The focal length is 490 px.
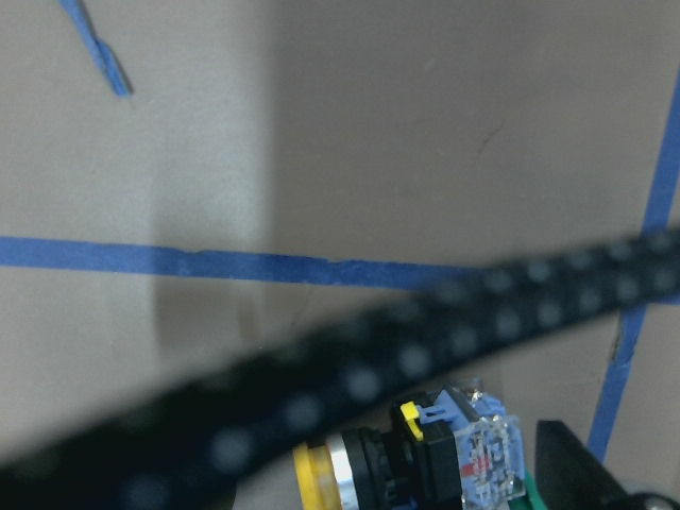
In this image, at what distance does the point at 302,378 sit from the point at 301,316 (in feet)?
0.073

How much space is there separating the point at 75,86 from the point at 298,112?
0.069 m

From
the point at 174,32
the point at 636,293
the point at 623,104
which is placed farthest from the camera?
the point at 636,293

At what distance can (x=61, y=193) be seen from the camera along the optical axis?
16.0cm

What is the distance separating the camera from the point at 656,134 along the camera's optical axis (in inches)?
6.95

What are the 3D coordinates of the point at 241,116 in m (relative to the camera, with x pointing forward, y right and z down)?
(0.160, -0.033, -0.046)

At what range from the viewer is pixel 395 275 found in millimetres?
180

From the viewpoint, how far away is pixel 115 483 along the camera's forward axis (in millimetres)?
133

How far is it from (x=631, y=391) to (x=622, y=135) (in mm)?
106

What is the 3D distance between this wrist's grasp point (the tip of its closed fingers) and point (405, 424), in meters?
0.022

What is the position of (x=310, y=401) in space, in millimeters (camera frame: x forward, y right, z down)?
(168, -11, 49)

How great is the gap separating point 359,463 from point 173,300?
0.283ft

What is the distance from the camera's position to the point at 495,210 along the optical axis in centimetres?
17.8

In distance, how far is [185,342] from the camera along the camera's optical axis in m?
0.177

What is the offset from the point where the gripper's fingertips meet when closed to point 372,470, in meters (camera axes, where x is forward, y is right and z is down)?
(0.011, -0.002, 0.017)

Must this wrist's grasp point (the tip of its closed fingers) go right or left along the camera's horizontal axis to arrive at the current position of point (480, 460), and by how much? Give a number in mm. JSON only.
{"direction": "right", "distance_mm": 36}

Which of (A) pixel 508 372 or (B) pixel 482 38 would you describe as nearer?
(B) pixel 482 38

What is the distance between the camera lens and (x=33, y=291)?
0.548 ft

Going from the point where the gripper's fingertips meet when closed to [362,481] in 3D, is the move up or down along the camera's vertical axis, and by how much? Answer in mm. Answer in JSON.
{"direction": "down", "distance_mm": 20}

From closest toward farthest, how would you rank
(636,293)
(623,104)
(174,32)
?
1. (174,32)
2. (623,104)
3. (636,293)

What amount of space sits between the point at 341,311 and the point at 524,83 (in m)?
0.101

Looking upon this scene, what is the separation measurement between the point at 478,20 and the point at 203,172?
0.337ft

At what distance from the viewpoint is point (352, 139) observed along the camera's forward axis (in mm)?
165

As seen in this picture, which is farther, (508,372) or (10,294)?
(508,372)

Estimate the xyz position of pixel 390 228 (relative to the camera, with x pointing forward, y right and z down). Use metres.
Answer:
(0.175, 0.017, -0.010)

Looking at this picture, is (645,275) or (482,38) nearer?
(482,38)

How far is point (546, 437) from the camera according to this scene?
139 mm
